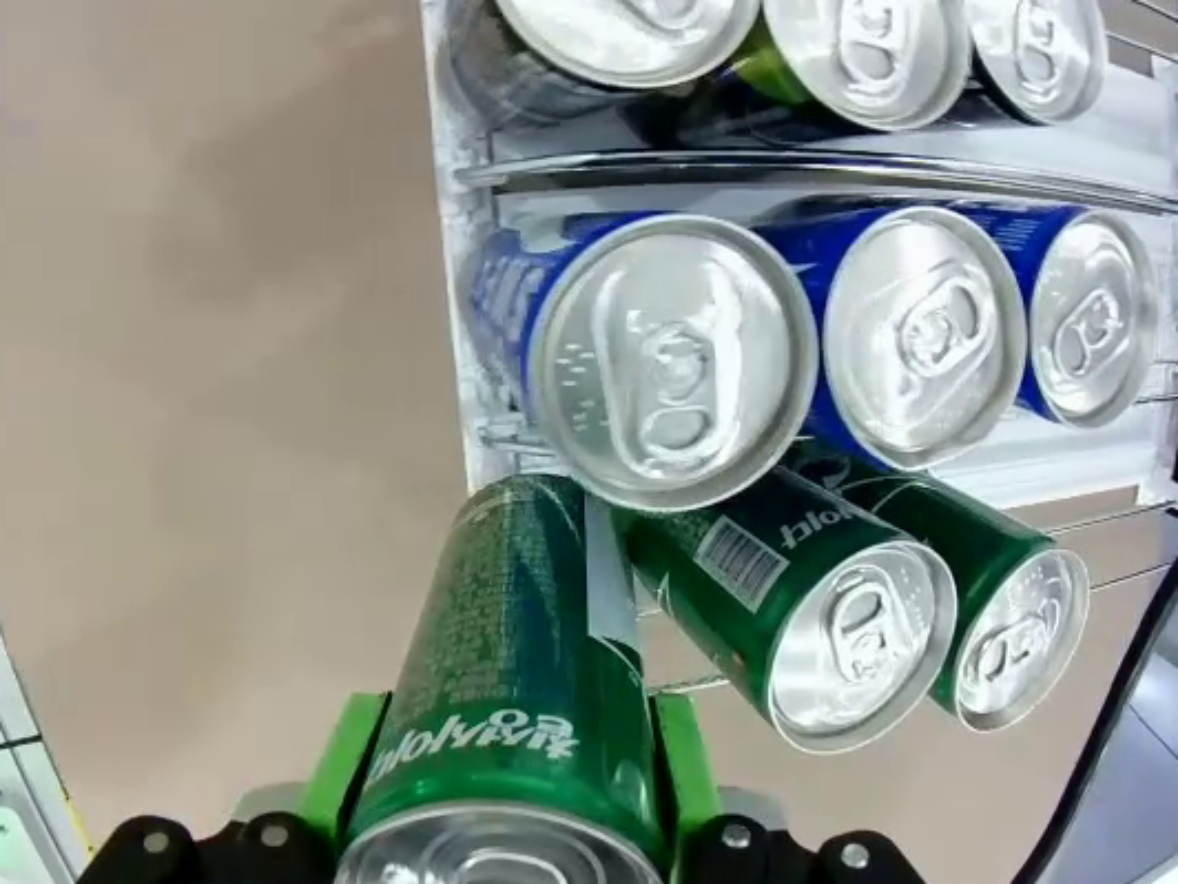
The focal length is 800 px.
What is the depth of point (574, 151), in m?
0.24
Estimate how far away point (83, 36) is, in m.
0.21
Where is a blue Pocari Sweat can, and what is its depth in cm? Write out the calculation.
Location: (652, 337)
Opposite edges: (642, 213), (642, 508)
Apparent size = 508 − 213 = 295 px
Real size ≈ 5.1 cm
Depth = focal length × real size ÷ apparent size = 800 × 5.1 ÷ 295 = 13.8 cm
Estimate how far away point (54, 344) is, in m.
0.24
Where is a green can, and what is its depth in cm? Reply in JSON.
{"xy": [815, 603], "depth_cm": 15.5}
